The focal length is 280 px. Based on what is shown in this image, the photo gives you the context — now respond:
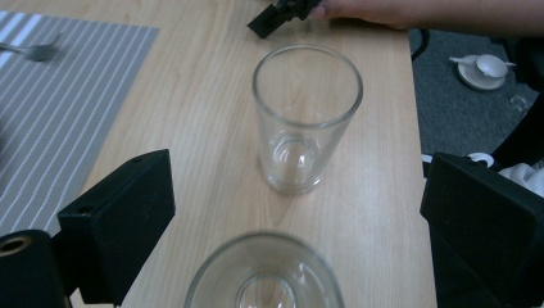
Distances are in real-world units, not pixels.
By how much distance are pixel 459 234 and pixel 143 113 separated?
0.921 feet

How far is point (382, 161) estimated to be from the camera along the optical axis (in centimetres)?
25.9

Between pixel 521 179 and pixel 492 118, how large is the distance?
0.90 metres

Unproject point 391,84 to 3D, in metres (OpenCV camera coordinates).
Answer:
(0.130, -0.077, 0.302)

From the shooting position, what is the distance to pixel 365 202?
0.24 meters

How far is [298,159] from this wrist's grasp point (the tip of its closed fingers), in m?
0.07

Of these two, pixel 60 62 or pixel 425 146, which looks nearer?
pixel 60 62

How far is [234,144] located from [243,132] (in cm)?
1.5

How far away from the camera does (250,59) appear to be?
317mm

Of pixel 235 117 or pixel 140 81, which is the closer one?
pixel 235 117

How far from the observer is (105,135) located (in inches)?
10.58

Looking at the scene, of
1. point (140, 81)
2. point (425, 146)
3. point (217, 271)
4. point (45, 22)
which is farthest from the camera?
point (425, 146)

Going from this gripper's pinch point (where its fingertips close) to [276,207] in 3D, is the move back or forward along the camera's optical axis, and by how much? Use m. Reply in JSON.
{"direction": "forward", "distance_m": 0.124}

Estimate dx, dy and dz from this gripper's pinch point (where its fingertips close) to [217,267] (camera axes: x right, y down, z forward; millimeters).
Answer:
(-32, 40, 3)

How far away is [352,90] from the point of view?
6.70 inches

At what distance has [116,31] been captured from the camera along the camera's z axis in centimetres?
33.7

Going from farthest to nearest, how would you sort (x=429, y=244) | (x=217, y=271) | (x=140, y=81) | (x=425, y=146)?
(x=425, y=146) → (x=140, y=81) → (x=429, y=244) → (x=217, y=271)

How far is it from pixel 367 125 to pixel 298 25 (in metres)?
0.16

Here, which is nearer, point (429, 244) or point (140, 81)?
point (429, 244)

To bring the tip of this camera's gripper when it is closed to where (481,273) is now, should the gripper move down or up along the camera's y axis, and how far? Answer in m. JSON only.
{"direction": "down", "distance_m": 0.025}

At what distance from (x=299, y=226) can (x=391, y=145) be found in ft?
0.39

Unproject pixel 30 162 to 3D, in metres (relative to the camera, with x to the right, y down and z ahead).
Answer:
(-0.222, 0.007, 0.254)

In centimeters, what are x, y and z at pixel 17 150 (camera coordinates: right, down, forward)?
(-23.9, -0.3, 25.9)

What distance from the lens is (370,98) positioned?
0.29 m

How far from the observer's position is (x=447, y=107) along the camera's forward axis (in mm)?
1023

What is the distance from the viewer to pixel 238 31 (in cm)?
33.9

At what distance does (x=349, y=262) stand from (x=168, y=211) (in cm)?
17.1
